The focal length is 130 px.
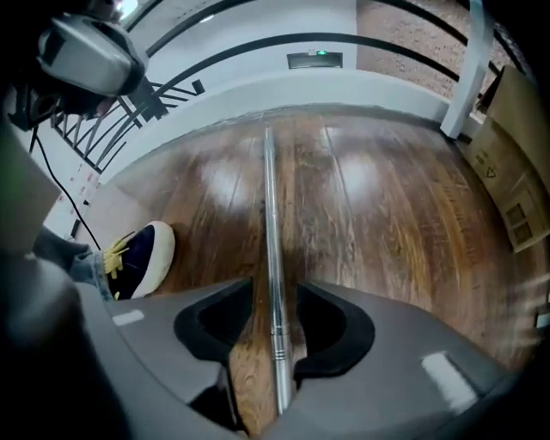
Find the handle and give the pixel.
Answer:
(268,198)

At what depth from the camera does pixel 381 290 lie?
0.110 m
